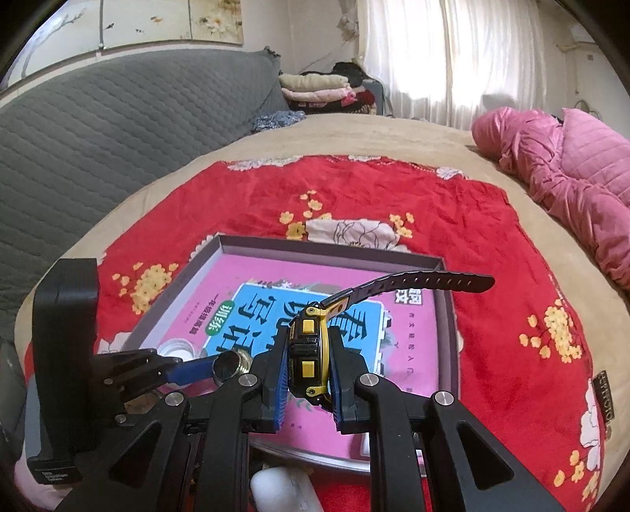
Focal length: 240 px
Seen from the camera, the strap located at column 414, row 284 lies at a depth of one hundred thirty-seven millimetres.
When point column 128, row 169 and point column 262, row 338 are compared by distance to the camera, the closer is point column 262, row 338.
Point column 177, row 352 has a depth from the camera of two hundred nine millimetres.
